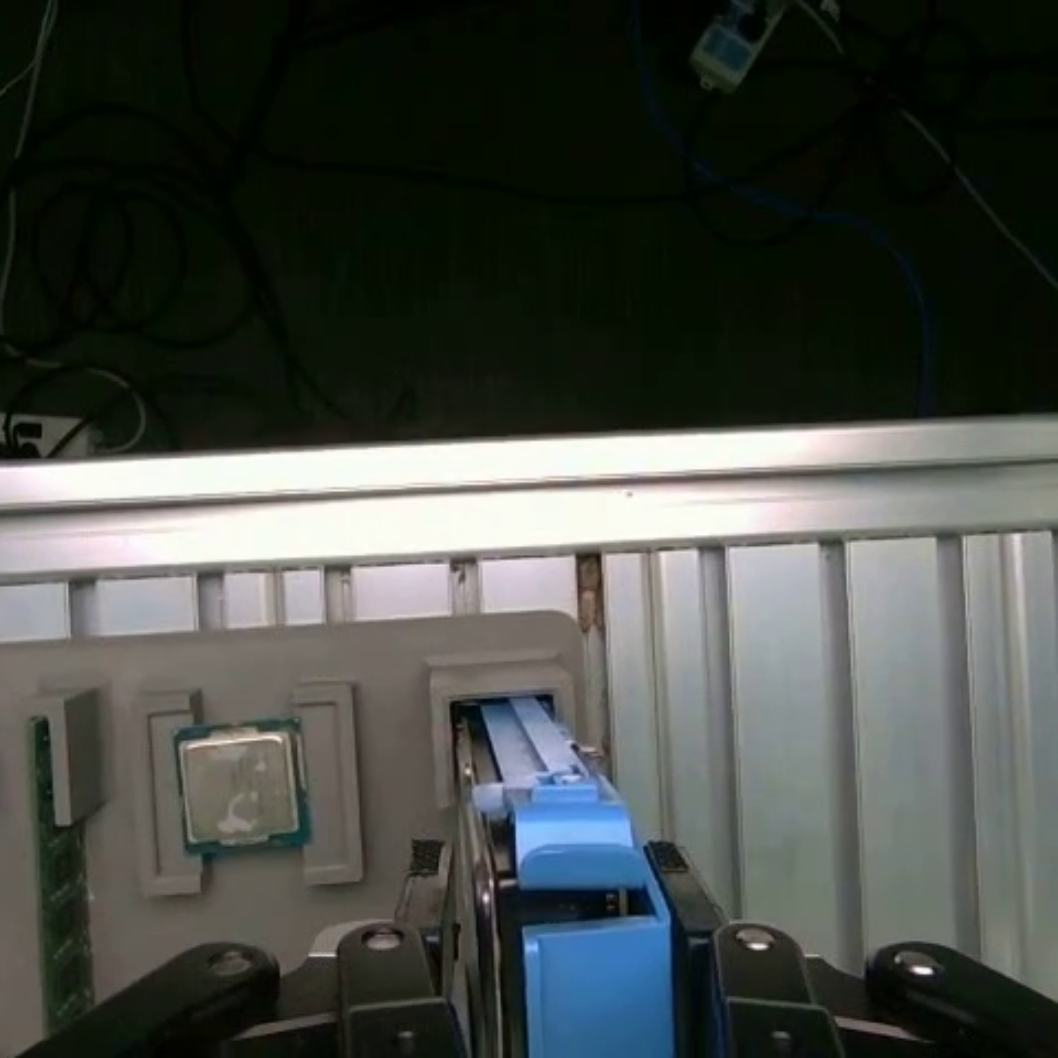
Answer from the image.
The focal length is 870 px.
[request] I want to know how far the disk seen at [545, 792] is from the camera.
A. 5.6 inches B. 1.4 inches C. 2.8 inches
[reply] A
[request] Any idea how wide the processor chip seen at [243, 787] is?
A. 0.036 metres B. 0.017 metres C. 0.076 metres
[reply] A
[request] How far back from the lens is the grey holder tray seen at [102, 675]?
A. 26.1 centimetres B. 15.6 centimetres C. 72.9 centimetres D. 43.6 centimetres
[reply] A
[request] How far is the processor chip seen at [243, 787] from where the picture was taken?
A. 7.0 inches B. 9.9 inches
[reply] B
